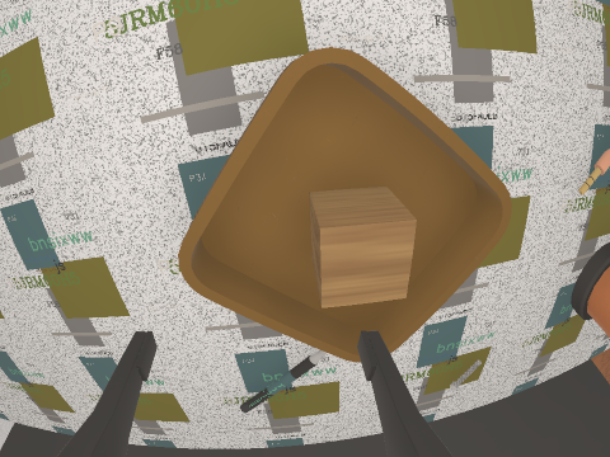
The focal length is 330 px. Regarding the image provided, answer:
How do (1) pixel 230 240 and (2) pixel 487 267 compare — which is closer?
(1) pixel 230 240

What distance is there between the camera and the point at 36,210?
184 millimetres

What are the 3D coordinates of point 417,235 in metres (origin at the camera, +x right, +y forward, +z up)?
(0.076, 0.217, -0.005)

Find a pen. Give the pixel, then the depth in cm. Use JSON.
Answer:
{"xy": [282, 381], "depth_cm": 26.5}

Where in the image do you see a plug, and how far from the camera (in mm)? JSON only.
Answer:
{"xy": [599, 169], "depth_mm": 204}

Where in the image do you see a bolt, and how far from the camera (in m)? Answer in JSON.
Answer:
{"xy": [455, 384], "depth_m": 0.302}

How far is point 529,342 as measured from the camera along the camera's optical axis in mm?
298

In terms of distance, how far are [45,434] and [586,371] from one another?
4.172 ft

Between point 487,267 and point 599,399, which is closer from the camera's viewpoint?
point 487,267

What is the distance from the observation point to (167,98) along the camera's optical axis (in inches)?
6.52

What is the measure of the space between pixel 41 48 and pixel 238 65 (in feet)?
0.425

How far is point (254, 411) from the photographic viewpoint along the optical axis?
299mm

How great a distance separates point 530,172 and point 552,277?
12.2cm

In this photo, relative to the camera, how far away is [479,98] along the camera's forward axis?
181 mm

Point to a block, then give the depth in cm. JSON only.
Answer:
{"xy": [361, 245], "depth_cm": 16.0}

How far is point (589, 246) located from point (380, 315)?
0.759 ft

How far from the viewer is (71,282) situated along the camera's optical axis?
0.700 ft

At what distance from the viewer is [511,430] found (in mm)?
477

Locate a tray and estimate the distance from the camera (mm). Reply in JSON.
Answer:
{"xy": [336, 155], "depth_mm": 188}

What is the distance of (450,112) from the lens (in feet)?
0.605

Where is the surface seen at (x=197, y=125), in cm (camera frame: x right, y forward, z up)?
(-6.0, 17.5, 5.9)
